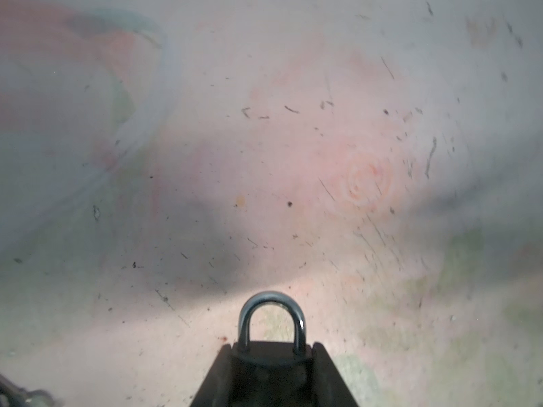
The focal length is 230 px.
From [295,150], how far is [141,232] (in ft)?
0.36

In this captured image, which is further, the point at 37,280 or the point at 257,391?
the point at 37,280

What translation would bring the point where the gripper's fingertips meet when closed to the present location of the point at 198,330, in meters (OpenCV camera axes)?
(-0.044, 0.016, 0.047)

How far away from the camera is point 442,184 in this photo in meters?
0.17

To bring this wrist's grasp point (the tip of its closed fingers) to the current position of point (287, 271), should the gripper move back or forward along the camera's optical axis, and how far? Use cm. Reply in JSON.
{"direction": "forward", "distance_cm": 5.9}

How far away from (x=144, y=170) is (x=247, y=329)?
0.11 metres

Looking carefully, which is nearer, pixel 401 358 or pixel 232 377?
pixel 232 377

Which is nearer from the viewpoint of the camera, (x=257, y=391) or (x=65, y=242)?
(x=257, y=391)

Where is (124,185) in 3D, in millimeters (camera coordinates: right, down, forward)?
(-90, -10, 140)

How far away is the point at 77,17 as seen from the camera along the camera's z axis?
14.8cm

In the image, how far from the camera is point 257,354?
84mm

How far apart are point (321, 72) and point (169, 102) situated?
104 mm

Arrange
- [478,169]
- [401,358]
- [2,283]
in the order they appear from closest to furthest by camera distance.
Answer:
[2,283], [401,358], [478,169]

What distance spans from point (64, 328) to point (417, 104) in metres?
0.27

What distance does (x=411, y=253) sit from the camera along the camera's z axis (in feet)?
0.53

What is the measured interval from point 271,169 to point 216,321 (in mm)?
98

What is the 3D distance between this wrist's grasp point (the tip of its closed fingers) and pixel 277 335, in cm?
5.8

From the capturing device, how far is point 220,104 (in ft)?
0.51

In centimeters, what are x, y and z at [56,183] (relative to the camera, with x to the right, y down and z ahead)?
(-12.7, -1.1, 13.5)

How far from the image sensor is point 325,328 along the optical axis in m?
0.15

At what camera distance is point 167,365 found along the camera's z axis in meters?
0.13

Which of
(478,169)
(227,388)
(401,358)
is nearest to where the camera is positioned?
(227,388)

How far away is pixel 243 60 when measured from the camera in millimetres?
160

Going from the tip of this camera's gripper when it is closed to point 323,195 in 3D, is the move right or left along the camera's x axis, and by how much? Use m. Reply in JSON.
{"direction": "right", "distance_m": 0.037}

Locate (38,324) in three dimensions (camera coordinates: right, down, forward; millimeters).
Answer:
(-134, 65, 125)

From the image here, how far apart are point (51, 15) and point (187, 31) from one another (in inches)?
3.08

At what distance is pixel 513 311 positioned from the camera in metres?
0.17
